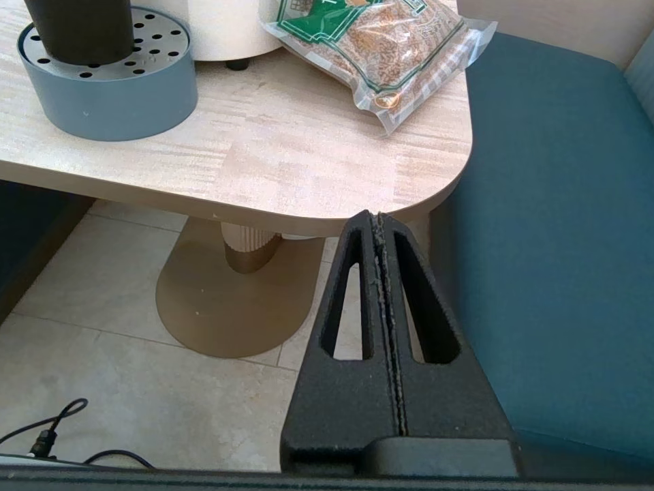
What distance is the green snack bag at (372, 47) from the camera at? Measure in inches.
I'd say 14.9 in.

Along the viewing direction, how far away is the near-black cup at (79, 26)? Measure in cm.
The camera is 29.3 cm from the near-black cup at (79, 26).

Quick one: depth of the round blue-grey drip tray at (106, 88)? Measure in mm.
That's 304 mm.

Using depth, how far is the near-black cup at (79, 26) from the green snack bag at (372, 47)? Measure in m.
That's roughly 0.223 m.

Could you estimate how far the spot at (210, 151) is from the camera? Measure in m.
About 0.340 m from the camera.

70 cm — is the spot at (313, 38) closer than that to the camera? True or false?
True

